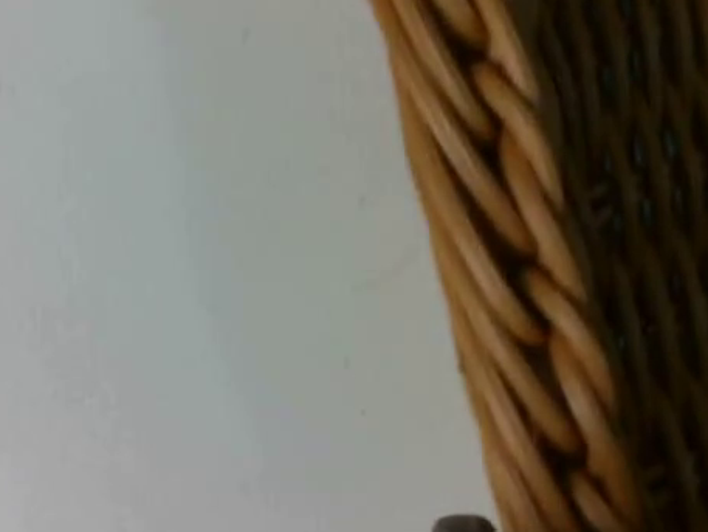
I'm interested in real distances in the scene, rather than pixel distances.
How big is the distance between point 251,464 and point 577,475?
0.085m

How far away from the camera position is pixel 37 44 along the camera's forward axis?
0.172 m

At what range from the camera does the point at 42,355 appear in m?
0.170

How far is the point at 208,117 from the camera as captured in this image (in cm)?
17.3

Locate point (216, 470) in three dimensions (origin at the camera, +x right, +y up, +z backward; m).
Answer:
(-0.025, -0.037, -0.171)

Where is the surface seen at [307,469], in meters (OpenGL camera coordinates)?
(-0.008, -0.037, -0.172)

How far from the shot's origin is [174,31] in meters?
0.173

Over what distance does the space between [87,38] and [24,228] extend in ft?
0.119

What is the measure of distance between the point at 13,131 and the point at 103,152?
1.7 cm

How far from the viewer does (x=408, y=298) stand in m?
0.174

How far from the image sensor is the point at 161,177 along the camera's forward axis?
172mm

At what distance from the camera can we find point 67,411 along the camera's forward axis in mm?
170

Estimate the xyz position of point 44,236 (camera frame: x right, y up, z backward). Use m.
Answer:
(-0.056, 0.005, -0.171)

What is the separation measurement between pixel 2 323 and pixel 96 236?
23 mm

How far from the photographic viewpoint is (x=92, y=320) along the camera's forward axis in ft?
0.561

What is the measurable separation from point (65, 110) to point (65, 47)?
1.1 cm

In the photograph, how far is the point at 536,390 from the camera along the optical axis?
0.324 ft

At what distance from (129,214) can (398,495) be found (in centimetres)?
7.1
